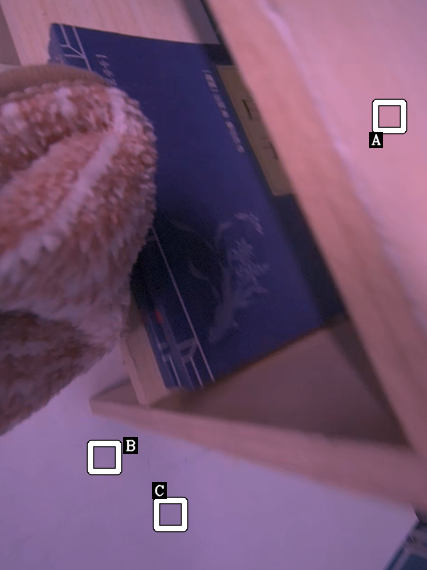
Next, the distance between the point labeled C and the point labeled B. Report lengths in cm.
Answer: 7.2 cm
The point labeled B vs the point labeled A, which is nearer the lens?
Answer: the point labeled A
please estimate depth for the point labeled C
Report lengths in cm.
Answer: 27.4 cm
